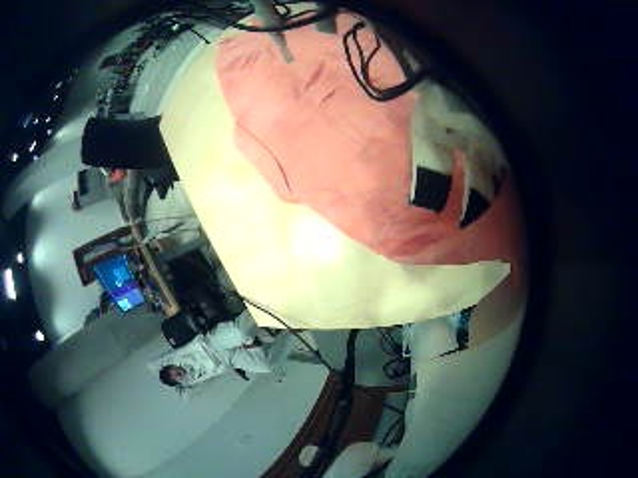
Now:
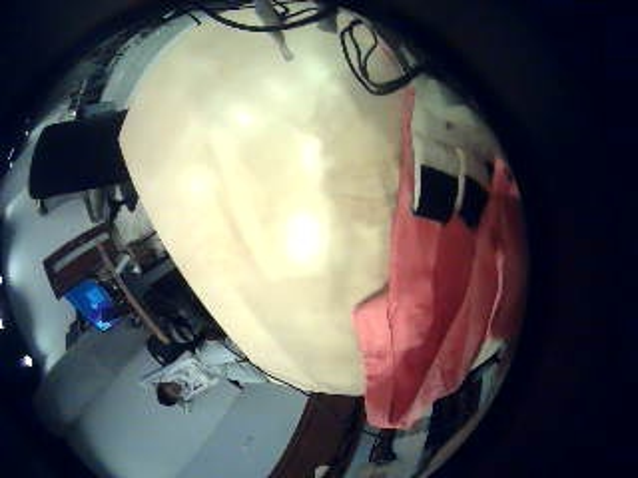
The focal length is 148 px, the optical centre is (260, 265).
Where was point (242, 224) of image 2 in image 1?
[221, 140]
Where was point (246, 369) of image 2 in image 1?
[253, 356]
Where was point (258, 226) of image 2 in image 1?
[227, 137]
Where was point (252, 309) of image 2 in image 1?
[228, 201]
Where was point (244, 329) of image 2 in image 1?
[226, 232]
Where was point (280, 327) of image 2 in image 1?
[246, 209]
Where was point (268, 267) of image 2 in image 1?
[232, 158]
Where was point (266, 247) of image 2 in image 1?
[230, 146]
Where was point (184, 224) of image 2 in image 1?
[196, 156]
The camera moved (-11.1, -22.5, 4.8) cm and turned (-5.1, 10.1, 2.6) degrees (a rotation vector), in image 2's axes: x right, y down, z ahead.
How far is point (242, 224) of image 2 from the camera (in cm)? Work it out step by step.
Same point in image 1: (221, 140)
Lens distortion: too large to triangulate
Estimated depth ≈ 14.9 cm
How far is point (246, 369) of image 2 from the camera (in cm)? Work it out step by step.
Same point in image 1: (253, 356)
Lens distortion: too large to triangulate
Estimated depth ≈ 105.5 cm
